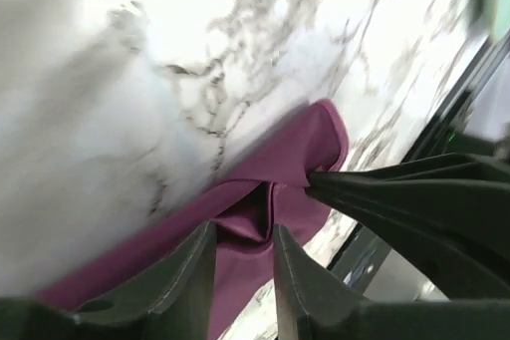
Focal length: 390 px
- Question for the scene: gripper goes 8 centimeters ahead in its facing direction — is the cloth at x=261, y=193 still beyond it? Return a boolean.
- False
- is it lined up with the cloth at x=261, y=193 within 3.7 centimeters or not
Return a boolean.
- True
